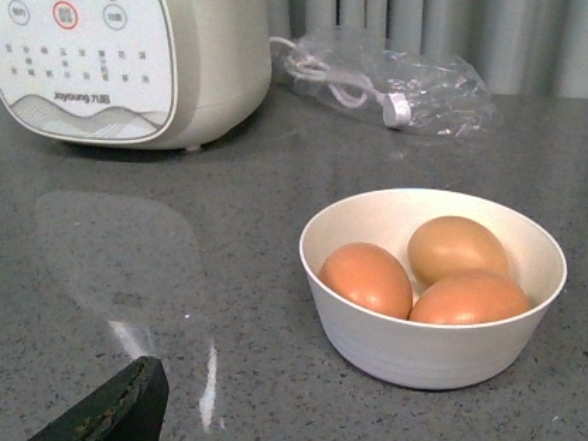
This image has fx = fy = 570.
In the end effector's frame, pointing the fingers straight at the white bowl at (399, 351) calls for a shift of 2 centimetres to the right and 7 centimetres down.
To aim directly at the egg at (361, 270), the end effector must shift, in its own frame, down.
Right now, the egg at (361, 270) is 15 centimetres from the gripper tips.
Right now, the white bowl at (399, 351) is 12 centimetres from the gripper tips.
